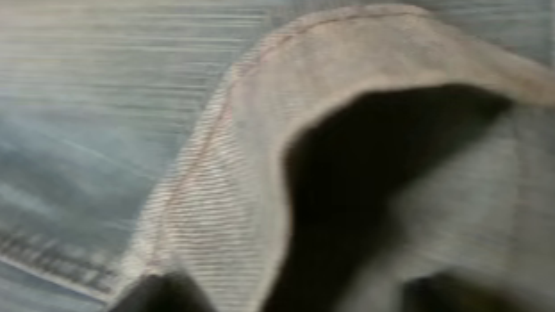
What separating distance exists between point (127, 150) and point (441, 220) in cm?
8.0

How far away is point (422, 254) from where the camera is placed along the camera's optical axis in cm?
10.6

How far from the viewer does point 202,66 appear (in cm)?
13.7

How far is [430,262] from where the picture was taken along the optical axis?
10.5 centimetres

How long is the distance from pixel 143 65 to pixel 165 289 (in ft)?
0.22

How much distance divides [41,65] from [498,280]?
0.403 ft

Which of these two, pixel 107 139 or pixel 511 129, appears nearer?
pixel 511 129

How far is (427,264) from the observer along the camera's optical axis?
106mm

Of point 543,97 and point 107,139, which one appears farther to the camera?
point 107,139

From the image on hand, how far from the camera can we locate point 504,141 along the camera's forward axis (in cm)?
10.1

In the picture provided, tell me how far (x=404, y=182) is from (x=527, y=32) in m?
0.04

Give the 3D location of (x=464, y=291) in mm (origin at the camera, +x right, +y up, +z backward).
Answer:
(33, -23, -104)

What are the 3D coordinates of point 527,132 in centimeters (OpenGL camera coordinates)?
(4.4, 0.4, -10.0)

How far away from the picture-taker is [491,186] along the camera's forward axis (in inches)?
4.01

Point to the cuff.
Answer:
(434, 82)

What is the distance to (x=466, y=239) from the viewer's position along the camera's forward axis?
10.3 cm

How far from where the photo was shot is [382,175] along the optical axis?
0.358 ft

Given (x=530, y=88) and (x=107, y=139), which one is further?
(x=107, y=139)
